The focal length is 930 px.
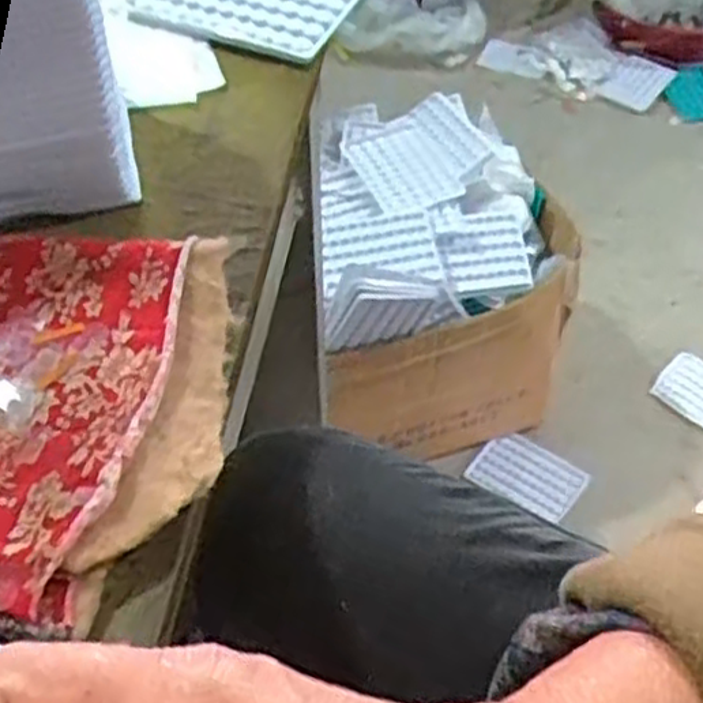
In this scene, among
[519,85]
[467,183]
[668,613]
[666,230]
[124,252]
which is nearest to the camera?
[668,613]

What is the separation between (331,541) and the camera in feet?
1.295

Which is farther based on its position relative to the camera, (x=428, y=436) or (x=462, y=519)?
(x=428, y=436)

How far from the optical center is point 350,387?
3.326ft

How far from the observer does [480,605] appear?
0.391 meters

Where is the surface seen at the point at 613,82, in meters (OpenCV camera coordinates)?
(0.477, -0.489, 1.676)

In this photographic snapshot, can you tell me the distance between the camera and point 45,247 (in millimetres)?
401

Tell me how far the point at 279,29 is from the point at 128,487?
30.8cm

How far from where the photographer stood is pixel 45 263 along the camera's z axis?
0.398 metres

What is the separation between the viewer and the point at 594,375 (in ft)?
4.092

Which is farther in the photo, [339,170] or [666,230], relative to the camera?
[666,230]

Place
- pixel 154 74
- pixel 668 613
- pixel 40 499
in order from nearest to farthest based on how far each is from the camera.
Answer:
pixel 668 613 < pixel 40 499 < pixel 154 74

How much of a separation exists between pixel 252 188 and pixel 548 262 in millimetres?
581

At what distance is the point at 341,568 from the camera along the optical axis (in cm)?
39.3

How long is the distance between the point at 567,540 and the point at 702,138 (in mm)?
1355

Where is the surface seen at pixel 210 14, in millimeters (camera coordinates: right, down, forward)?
(-82, -197, 536)

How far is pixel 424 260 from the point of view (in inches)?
36.32

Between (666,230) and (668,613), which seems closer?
(668,613)

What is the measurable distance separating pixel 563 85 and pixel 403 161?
2.548 feet

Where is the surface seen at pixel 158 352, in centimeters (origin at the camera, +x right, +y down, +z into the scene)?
(-7.8, 0.0, 37.3)

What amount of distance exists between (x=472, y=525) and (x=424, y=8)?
4.680 feet

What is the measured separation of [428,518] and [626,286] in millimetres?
1037

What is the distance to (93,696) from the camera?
19.9cm
